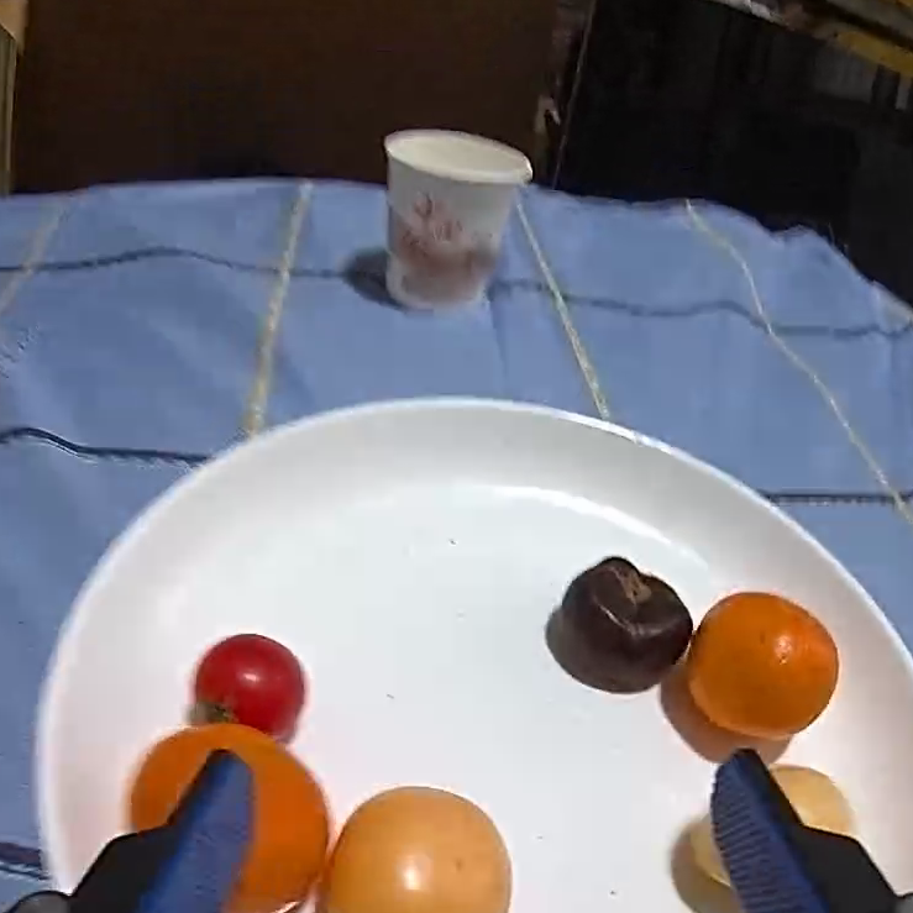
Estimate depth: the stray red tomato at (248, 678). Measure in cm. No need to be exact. 18 cm.
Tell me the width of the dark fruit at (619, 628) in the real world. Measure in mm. That'd be about 40 mm.
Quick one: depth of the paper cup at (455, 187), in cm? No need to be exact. About 32 cm from the camera.
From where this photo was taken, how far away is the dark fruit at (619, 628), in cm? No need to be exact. Its depth is about 22 cm.
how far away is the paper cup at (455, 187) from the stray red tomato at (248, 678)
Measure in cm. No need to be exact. ~25 cm
